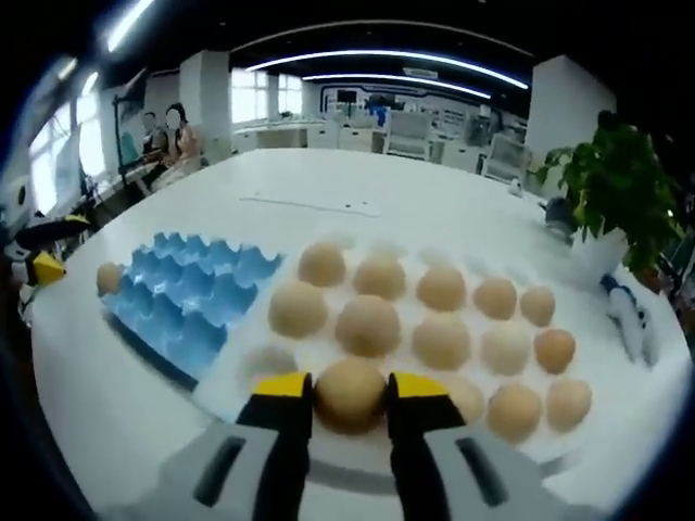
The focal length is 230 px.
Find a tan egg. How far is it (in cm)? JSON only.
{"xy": [298, 312], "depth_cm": 14.7}
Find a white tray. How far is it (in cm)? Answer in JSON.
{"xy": [223, 391], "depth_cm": 10.7}
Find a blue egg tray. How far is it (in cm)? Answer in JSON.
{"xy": [187, 290], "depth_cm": 18.1}
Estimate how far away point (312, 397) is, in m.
0.097
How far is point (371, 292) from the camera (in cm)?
17.3
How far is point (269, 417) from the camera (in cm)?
6.7
